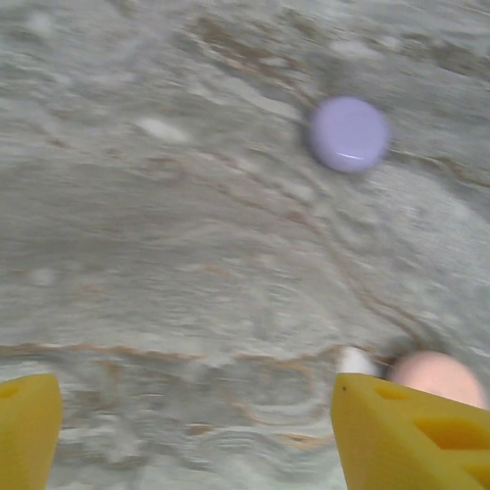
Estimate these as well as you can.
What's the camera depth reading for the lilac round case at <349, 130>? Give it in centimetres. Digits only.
24.5
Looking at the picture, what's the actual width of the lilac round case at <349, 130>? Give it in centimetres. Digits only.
5.1
